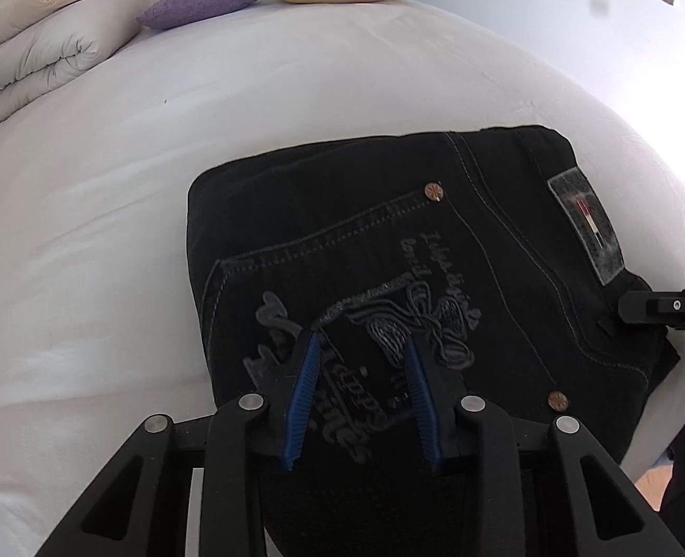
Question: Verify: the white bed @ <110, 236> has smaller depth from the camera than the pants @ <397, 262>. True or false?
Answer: False.

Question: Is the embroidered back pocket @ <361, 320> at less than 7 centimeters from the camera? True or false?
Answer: False.

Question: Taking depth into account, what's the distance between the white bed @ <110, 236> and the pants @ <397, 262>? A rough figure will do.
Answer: About 27 centimeters.

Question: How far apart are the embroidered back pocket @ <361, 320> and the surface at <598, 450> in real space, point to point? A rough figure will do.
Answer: About 11 centimeters.

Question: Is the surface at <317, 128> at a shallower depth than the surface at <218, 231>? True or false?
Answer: False.

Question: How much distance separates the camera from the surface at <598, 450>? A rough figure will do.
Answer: About 5 centimeters.

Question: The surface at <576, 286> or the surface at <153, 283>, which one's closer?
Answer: The surface at <576, 286>.

